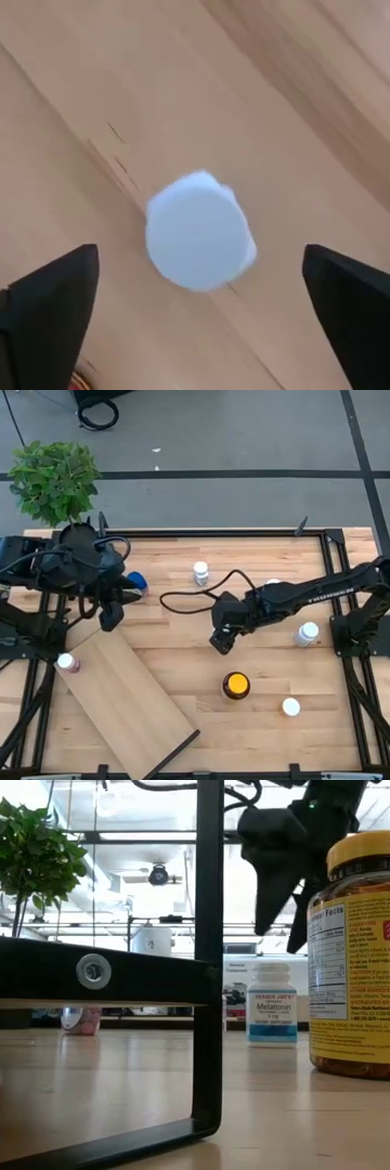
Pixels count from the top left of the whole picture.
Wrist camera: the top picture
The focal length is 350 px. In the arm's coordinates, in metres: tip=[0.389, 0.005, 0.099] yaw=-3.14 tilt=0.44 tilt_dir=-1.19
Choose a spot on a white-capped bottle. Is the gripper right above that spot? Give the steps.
White-capped bottle: at (199, 232)
Where the gripper would land: (211, 247)
Error right in the picture ≈ -0.005 m
Error up in the picture ≈ 0.006 m
Picture right, in the arm's axes = (cos(yaw), sin(yaw)) = (cos(-3.14), sin(-3.14)) = (-1.000, -0.002)
Picture up, in the arm's axes = (-sin(yaw), cos(yaw)) = (0.002, -1.000)
Move = error right · picture right + error up · picture up = -0.005 · (-1.000, -0.002) + 0.006 · (0.002, -1.000) = (0.005, -0.006) m
Target = tip + move = (0.389, 0.005) + (0.005, -0.006) = (0.394, -0.001) m
Length of the move = √(0.005² + (-0.006)²) = 0.008 m
Lined up (within 0.02 m)? 0.008 < 0.02, so yes
